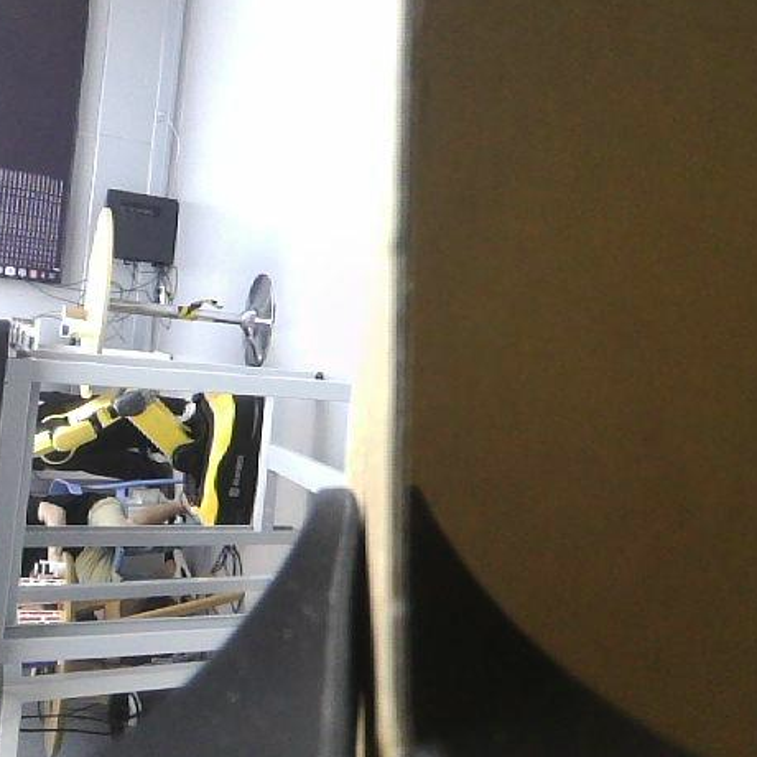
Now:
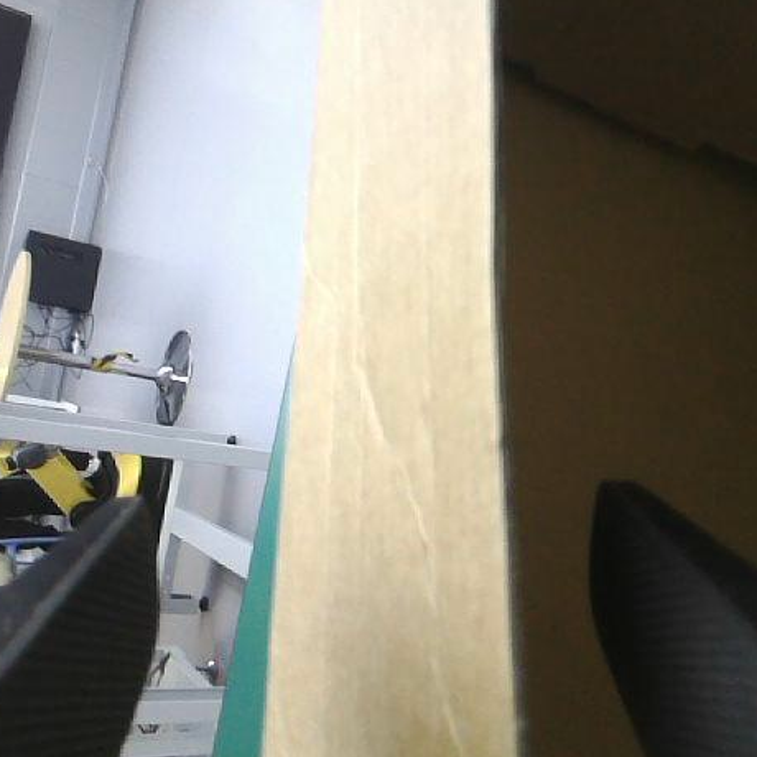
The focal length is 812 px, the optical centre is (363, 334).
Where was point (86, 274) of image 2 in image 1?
[166, 227]
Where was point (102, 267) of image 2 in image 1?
[181, 219]
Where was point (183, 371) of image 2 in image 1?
[266, 313]
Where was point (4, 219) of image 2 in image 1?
[84, 181]
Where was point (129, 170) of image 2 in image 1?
[197, 120]
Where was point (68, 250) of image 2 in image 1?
[147, 206]
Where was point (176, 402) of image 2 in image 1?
[263, 344]
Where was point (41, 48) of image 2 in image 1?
[104, 11]
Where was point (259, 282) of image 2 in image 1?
[333, 219]
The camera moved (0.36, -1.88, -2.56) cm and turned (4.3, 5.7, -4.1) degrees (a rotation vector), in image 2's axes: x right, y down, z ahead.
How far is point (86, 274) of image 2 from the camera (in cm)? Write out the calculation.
Match in image 1: (166, 227)
Lens distortion: small
Without the rotation = (166, 227) rotated by (-4.3, -5.7, 4.1) degrees = (86, 269)
Disparity in y = 269 − 274 = -5 px, too small to triangulate
Estimated depth ≈ 508.6 cm
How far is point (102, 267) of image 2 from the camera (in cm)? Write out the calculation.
Match in image 1: (181, 219)
Lens distortion: small
Without the rotation = (181, 219) rotated by (-4.3, -5.7, 4.1) degrees = (103, 262)
Disparity in y = 262 − 267 = -5 px, too small to triangulate
Estimated depth ≈ 522.1 cm
